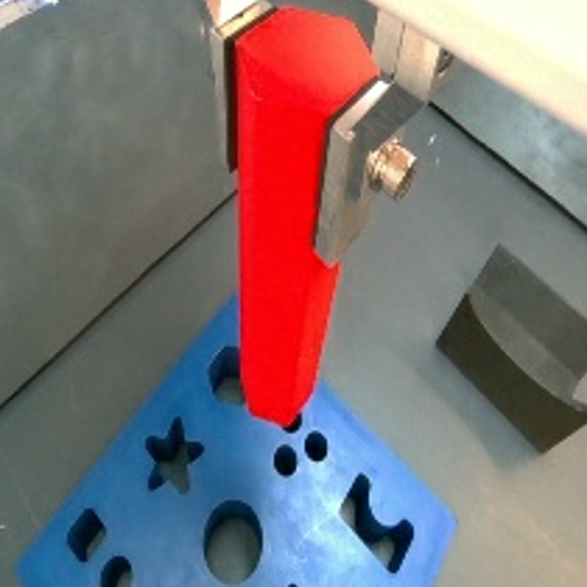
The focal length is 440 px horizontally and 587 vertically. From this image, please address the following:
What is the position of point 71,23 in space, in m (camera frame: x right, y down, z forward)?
(-0.204, -0.187, 0.380)

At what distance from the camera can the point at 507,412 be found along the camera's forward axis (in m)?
0.43

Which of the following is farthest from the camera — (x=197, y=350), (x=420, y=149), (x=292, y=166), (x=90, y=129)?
(x=420, y=149)

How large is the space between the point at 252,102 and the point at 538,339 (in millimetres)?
440

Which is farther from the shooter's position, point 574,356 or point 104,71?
point 574,356

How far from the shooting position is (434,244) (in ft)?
1.69

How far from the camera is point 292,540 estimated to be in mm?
321

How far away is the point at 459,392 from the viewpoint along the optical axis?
44.0cm

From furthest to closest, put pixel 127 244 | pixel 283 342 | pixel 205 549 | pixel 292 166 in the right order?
pixel 127 244 → pixel 205 549 → pixel 283 342 → pixel 292 166

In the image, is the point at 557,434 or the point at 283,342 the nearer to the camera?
the point at 283,342

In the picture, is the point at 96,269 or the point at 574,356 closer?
the point at 96,269

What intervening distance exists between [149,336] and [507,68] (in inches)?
15.82

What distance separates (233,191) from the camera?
0.50 m

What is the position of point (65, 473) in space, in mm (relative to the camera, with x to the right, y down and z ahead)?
(-197, 117, 366)

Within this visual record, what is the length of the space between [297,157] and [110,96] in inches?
13.70

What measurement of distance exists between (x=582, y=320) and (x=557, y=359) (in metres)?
0.04

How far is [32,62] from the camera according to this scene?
0.36 m

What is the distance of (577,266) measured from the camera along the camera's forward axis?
1.711 feet

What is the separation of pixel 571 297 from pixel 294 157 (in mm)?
483

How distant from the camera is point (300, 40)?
0.13 metres

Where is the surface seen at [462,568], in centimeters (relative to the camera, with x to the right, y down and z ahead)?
(13.9, 17.0, 37.4)

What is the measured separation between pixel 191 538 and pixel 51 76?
32.1cm

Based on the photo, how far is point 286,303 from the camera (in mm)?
170
